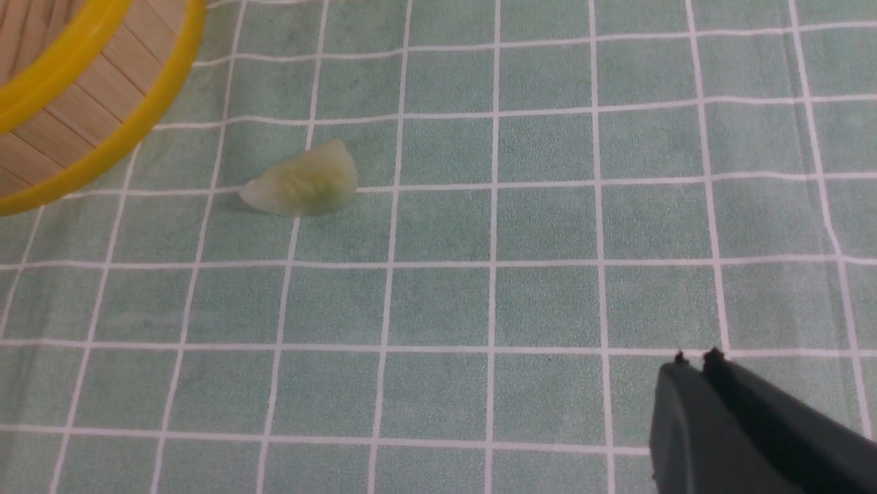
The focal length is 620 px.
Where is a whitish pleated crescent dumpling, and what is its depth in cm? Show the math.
Pixel: (305, 187)
Edge pixels: (288, 159), (313, 215)
Apparent span = √((313 − 288)² + (215 − 159)²) = 61 px
Actual span ≈ 3.0 cm
Distance from the camera = focal length × actual span / apparent span = 620 × 3.0 / 61 = 30.5 cm
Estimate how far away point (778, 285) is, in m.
0.26
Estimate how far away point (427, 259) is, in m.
0.29
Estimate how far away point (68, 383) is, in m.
0.30
